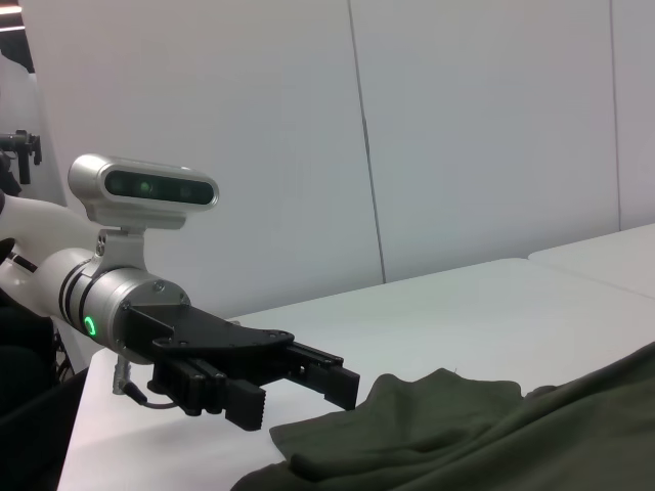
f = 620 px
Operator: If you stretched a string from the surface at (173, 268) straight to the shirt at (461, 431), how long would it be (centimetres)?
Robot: It's about 54.5 cm.
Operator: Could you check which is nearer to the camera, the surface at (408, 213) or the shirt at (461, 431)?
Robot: That's the shirt at (461, 431).
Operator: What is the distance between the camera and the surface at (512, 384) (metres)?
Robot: Looks like 0.526 m.
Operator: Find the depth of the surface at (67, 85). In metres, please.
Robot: That's 0.782 m.
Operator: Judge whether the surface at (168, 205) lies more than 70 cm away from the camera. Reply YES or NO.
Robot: NO
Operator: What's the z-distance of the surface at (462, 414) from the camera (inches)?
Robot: Maybe 18.9 in.
